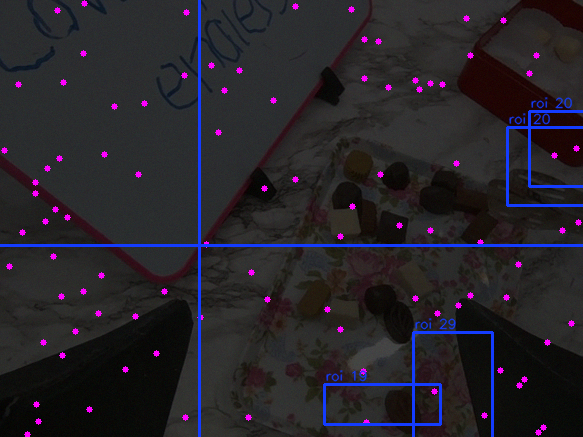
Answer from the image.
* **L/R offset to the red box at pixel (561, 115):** Right: 24.6 centimetres.
